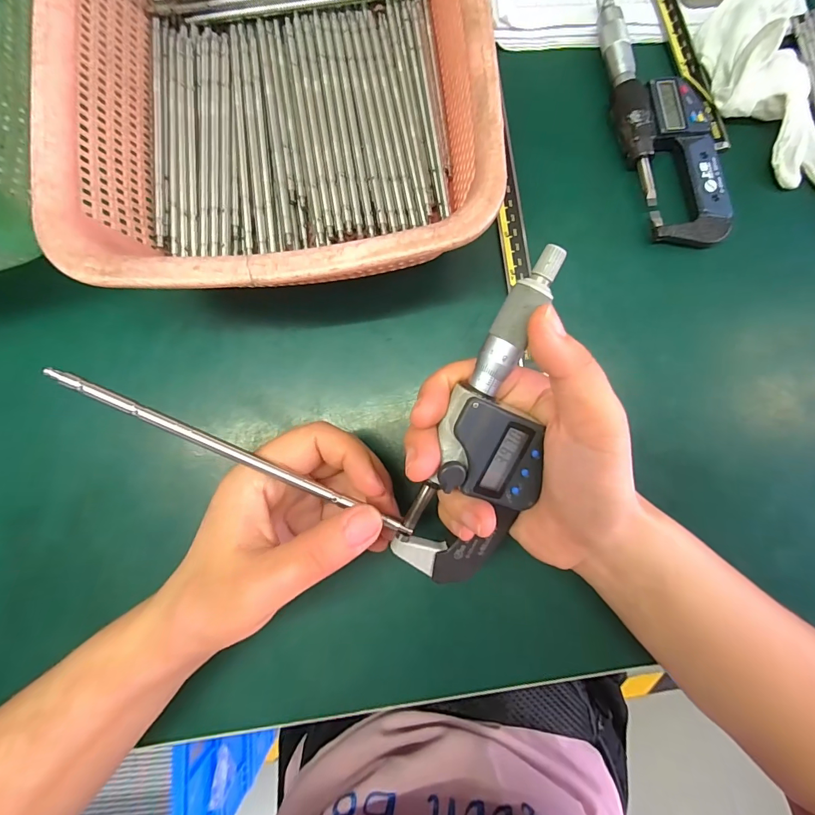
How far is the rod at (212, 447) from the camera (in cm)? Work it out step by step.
Endpoints: (44, 368), (408, 530)
Physical size ≈ 17.3 cm
Apparent size = √((408 - 44)² + (530 - 368)²) = 398 px
Focal length ≈ 410 px
Depth = focal length × physical size / apparent size = 410 × 17.3 / 398 = 17.8 cm
